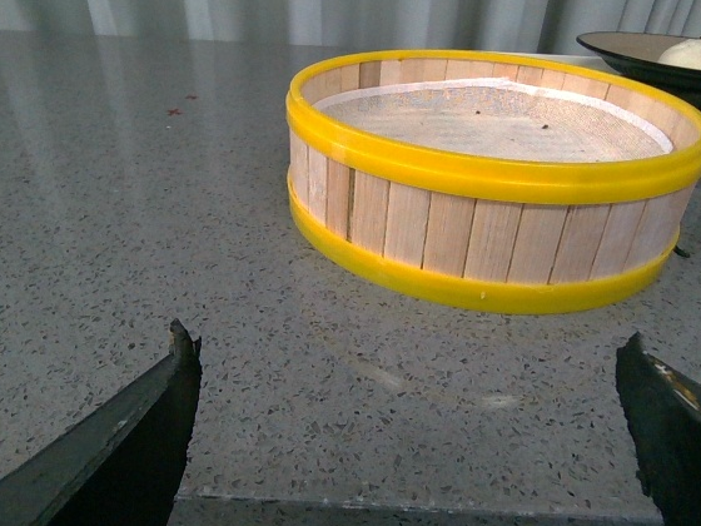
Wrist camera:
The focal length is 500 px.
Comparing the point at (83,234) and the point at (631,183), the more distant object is the point at (83,234).
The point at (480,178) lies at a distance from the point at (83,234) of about 20 centimeters.
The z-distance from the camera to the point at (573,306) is 21 centimeters.
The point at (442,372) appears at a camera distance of 18 centimeters.
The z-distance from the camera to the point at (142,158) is 34 centimeters.
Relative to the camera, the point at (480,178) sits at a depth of 18 centimeters.
